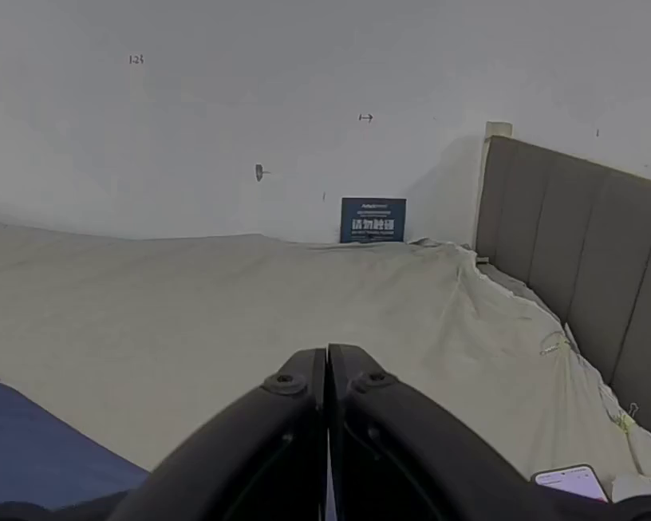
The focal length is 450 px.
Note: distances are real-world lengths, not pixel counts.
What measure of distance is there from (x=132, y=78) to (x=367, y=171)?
672mm

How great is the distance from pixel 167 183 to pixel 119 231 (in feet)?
0.674

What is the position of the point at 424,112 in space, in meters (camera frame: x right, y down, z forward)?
(0.262, -0.383, 1.131)

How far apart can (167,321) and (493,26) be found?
1.070 metres

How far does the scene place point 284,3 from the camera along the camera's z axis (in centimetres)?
99.9

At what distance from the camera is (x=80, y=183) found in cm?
112.8

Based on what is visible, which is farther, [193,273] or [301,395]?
[193,273]

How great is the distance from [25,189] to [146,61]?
20.65 inches

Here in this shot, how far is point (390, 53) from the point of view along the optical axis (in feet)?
3.496

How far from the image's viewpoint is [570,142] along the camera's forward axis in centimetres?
119.1

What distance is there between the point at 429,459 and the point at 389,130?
1.145 m

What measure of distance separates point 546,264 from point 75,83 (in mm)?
1203

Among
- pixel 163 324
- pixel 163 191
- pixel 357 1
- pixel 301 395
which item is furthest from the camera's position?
pixel 163 191

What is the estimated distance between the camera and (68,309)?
0.740 meters

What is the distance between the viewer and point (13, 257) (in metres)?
0.899

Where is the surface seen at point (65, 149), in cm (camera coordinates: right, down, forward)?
(-71.9, -27.1, 109.1)

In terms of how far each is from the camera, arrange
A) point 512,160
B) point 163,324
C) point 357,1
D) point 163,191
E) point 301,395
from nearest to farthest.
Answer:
1. point 301,395
2. point 163,324
3. point 512,160
4. point 357,1
5. point 163,191

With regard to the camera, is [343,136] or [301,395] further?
[343,136]

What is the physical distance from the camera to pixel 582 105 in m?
1.150

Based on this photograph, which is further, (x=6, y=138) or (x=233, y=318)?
(x=6, y=138)

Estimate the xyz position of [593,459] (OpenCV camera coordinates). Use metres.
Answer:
(0.307, 0.253, 0.456)

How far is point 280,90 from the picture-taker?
108.3 centimetres

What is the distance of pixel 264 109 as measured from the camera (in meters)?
1.099
